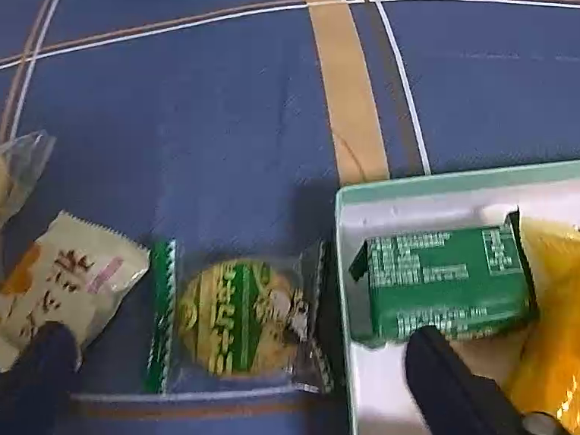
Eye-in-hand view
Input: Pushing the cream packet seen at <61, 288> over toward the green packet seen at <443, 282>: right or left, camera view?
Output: right
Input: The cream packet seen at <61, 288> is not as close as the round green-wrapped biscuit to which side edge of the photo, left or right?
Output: right
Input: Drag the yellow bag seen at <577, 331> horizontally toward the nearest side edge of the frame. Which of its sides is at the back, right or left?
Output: left
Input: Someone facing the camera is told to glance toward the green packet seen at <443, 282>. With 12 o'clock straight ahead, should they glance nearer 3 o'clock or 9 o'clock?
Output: 9 o'clock
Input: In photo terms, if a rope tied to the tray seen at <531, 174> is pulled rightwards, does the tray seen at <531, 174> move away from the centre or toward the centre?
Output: away from the centre
